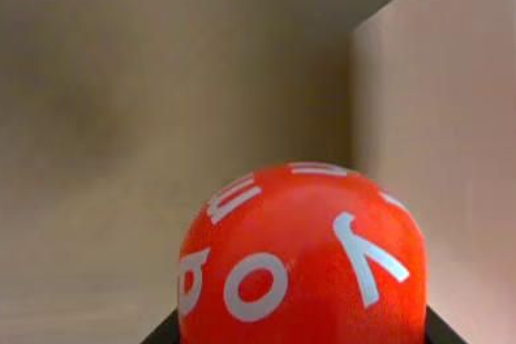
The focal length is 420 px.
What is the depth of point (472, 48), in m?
0.16
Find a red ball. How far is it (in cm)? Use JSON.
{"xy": [302, 265], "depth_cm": 6.7}
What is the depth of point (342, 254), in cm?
6.9
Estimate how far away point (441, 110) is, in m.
0.17
